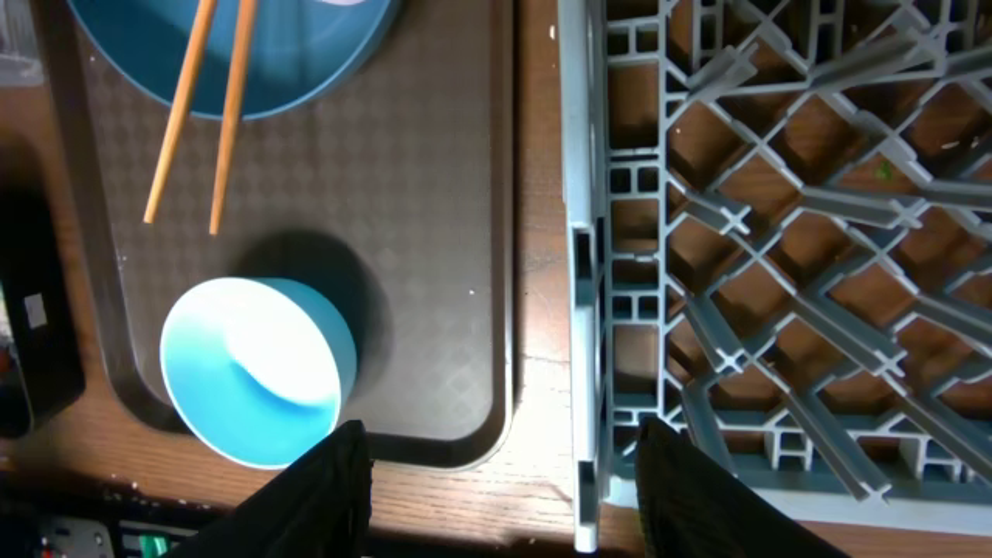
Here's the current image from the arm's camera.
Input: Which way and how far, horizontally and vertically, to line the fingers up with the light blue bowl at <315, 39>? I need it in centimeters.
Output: left by 10.2 centimetres; up by 7.6 centimetres
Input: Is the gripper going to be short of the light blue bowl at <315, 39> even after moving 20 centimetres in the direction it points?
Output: yes
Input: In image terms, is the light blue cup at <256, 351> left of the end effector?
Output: yes
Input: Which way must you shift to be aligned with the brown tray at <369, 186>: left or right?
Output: left
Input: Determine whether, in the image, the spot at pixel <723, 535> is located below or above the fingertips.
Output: below
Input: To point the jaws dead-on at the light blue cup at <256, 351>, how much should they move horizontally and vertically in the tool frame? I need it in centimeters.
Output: left by 16.1 centimetres; down by 11.6 centimetres
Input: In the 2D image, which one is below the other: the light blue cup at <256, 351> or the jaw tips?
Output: the jaw tips
